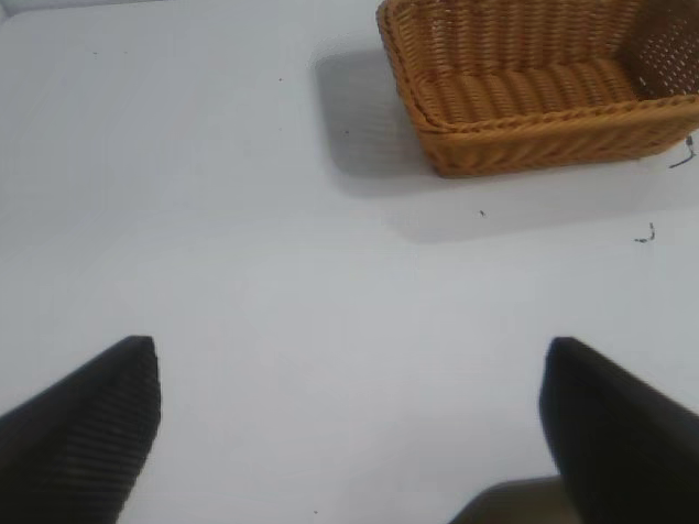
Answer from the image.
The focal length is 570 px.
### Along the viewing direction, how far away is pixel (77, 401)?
9.3 centimeters

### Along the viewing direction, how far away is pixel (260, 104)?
50.4 centimeters

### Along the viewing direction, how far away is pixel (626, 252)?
40.5 centimeters

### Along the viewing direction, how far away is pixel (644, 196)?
43.4 centimeters

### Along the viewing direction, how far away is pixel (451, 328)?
37.1 centimeters

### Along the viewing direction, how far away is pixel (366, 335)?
37.0 centimeters

